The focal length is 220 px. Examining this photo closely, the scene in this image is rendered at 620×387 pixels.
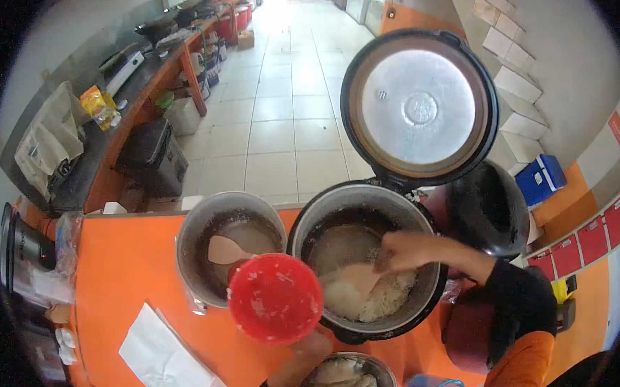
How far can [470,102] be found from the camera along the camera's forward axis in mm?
247

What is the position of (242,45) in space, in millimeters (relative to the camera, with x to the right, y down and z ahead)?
(-1073, -2287, 2636)

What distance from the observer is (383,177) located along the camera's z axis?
0.369 meters

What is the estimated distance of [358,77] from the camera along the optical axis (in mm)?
292

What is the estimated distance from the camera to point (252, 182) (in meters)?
1.649

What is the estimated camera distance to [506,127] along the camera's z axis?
1.146 meters

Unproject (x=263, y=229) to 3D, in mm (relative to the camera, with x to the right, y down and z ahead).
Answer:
(-120, 93, 545)

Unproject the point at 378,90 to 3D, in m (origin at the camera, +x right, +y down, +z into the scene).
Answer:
(0.107, -0.162, 0.301)

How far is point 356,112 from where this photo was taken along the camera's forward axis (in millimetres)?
326

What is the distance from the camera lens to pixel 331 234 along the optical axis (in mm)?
439

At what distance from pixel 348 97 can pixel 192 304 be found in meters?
0.534

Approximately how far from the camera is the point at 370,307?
309 mm

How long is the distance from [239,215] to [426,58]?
1.714 feet

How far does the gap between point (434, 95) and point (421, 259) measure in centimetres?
24.8

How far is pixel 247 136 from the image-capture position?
6.057 ft

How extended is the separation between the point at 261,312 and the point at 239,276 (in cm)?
5.4

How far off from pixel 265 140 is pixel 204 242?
4.941ft
